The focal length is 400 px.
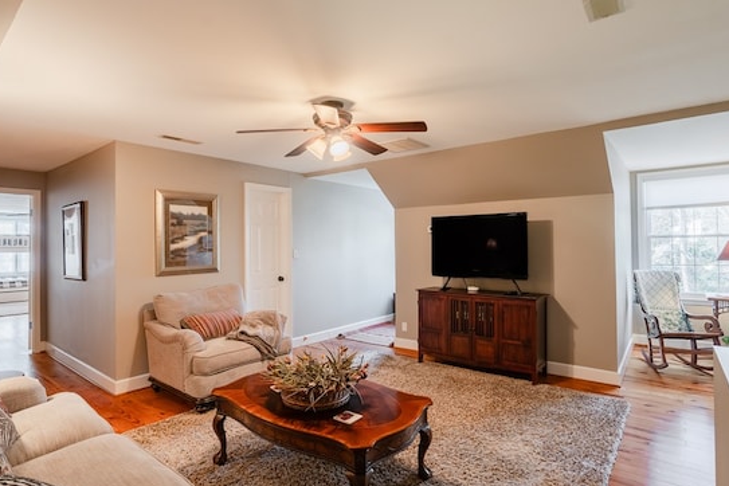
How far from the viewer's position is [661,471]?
2540mm

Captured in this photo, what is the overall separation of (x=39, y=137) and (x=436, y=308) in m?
4.36

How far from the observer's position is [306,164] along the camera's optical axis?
5.03 metres

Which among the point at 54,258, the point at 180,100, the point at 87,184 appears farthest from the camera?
the point at 54,258

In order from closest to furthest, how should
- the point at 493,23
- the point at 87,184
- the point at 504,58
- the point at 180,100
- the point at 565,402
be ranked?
the point at 493,23
the point at 504,58
the point at 180,100
the point at 565,402
the point at 87,184

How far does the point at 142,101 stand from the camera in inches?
109

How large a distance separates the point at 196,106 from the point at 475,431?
3.16 m

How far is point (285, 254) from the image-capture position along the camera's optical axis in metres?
5.36

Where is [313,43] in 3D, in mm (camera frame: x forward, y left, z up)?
(2042, 267, 1022)

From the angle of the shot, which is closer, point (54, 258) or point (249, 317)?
point (249, 317)

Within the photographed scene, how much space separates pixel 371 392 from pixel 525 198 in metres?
3.08

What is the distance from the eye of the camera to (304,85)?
255 cm

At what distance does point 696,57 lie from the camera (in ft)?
7.63

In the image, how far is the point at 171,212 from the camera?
13.5 feet

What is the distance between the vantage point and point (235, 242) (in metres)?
4.74

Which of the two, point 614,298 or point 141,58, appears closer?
point 141,58

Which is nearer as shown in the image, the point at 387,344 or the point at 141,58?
the point at 141,58

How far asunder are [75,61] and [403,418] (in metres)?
2.63

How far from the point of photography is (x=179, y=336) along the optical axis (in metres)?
3.40

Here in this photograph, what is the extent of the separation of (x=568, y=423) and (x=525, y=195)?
237 centimetres

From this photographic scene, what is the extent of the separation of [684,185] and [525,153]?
288 cm

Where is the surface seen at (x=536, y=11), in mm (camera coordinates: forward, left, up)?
(1820, -759, 1031)

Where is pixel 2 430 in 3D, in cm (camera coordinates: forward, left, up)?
(160, 152, -78)
